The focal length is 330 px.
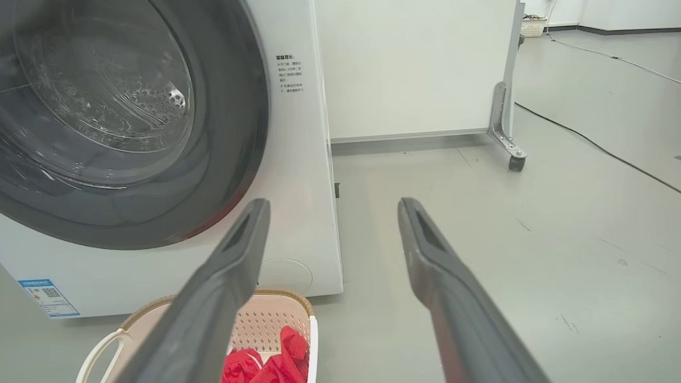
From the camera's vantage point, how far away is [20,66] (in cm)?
42.3

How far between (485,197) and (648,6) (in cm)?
256.9

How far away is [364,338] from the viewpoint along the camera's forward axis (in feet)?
1.84

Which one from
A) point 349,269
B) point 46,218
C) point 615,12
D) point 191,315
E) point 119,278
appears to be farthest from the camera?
point 615,12

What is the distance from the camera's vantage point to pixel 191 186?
454 mm

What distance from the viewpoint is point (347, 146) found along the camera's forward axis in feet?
3.85

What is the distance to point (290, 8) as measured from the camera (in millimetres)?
368

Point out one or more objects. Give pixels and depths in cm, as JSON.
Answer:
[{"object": "basket", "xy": [273, 319], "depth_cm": 51.6}]

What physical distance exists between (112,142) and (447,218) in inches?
27.26

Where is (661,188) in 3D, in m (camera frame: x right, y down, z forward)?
(0.815, -0.008, 0.791)

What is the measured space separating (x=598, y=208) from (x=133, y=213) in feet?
3.14

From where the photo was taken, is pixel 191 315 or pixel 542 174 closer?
pixel 191 315

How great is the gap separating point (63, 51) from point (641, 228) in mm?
1080

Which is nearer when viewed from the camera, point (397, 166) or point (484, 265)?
point (484, 265)

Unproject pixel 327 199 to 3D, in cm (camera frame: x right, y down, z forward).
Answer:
(-1.9, 1.3, 50.4)

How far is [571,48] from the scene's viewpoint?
2.25m

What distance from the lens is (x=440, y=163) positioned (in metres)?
1.05

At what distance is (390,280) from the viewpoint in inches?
26.14
